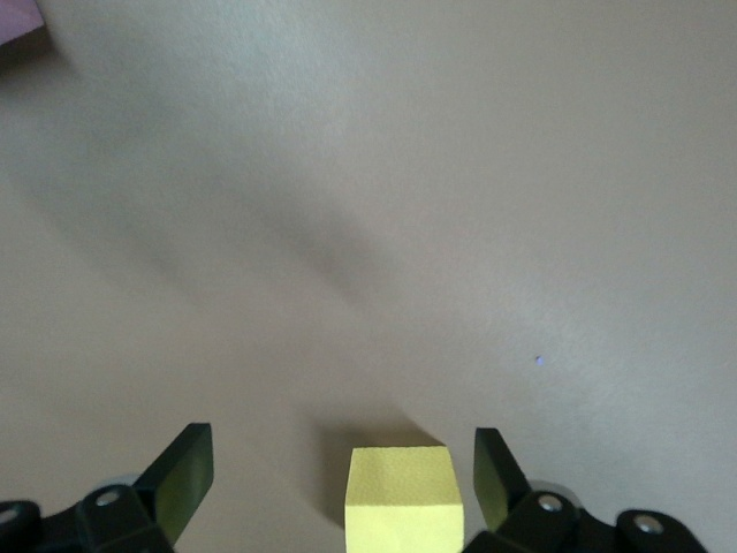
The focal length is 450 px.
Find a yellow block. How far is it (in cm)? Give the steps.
Position in the image: (404, 497)
Edge pixels: (346, 498), (461, 498)
Apparent size = 461 - 346 = 115 px
Actual size ≈ 5.8 cm
Depth = focal length × actual size / apparent size = 450 × 5.8 / 115 = 22.7 cm
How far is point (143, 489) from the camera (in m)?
0.114
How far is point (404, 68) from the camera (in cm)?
24.9
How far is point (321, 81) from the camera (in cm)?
25.1
